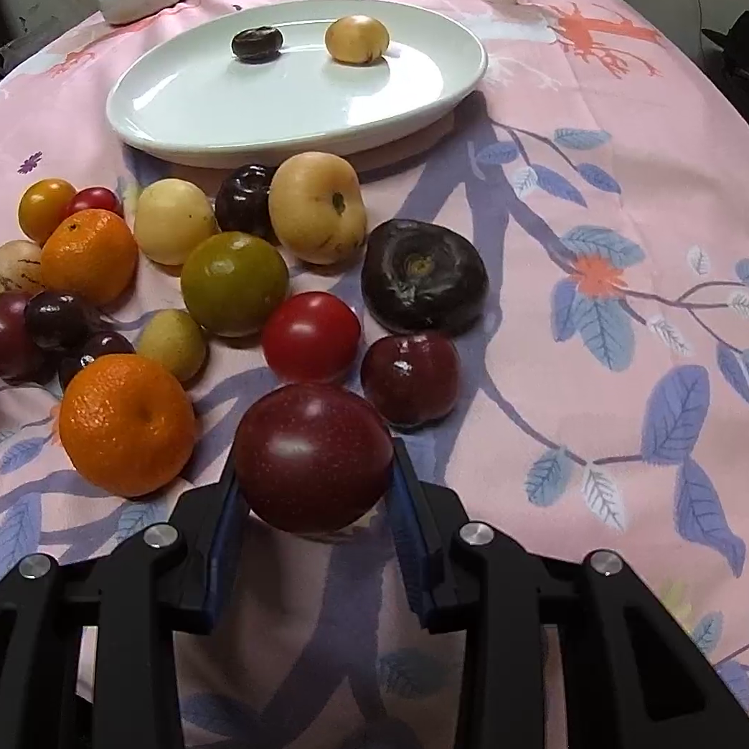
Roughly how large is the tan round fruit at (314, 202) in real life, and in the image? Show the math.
Physical span: about 4.6 cm
Opposite edges: (303, 153), (329, 264)
Span in pixels = sqrt((329 - 303)^2 + (264 - 153)^2) = 114 px
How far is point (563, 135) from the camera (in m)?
0.212
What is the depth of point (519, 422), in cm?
13.7
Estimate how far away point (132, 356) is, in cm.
13.0
